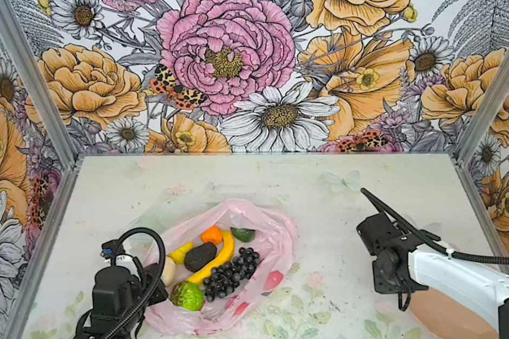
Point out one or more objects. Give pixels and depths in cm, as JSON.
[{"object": "dark green fake fruit", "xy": [246, 235], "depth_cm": 101.1}, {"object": "yellow fake lemon", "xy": [178, 256], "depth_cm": 96.4}, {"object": "dark fake grape bunch", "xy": [222, 281], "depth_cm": 93.0}, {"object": "yellow fake banana", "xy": [229, 242], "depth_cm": 101.2}, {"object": "dark brown fake fruit", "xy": [198, 256], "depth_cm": 96.5}]
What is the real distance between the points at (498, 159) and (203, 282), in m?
0.849
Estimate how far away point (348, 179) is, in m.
1.185
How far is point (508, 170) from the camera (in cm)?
107.6
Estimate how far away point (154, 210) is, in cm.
111.8
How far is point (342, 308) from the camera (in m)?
0.933
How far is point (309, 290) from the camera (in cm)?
96.2
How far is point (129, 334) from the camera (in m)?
0.666
